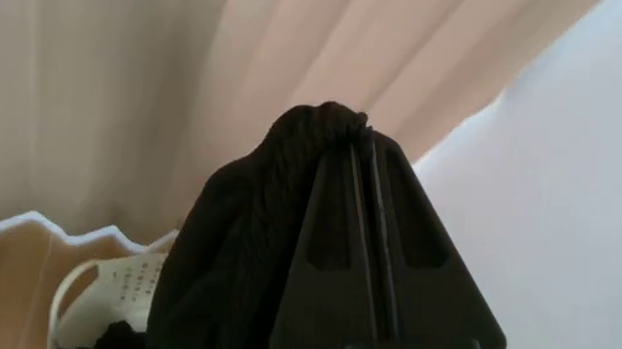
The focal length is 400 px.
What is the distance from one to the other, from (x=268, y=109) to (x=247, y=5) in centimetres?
25.3

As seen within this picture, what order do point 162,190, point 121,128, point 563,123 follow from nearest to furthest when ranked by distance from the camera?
point 563,123, point 121,128, point 162,190

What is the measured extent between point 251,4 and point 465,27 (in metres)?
0.40

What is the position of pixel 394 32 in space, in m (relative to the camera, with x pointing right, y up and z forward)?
(0.153, 0.260, 0.715)

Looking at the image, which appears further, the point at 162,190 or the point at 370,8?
the point at 162,190

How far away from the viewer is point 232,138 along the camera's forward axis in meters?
0.93

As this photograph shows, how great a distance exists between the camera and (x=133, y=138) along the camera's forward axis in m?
0.93

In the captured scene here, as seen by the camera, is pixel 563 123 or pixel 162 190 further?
pixel 162 190

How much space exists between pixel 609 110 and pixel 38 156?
4.045ft

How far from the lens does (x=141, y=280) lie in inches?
41.29

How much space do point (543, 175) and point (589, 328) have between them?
275mm

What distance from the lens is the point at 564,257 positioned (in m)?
0.69

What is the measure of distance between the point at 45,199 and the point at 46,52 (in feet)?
1.85

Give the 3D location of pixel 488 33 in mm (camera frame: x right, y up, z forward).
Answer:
(344, 273, 747)

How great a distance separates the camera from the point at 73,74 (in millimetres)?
754

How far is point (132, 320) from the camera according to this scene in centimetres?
110.6

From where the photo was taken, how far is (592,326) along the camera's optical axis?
630 mm

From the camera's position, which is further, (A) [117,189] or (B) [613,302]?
(A) [117,189]

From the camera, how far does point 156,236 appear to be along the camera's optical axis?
1280 millimetres

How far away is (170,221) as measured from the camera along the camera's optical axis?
123.0cm

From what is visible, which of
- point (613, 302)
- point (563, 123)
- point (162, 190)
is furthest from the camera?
point (162, 190)

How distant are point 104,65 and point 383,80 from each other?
527 mm

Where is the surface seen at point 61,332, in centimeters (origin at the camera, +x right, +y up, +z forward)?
(-49.6, -31.4, 82.7)
